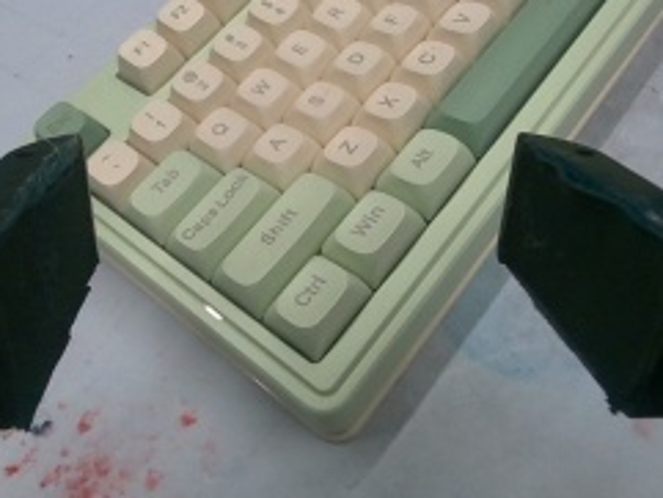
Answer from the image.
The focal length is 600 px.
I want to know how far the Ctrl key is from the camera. 5.6 inches
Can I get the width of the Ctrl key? 0.9 inches
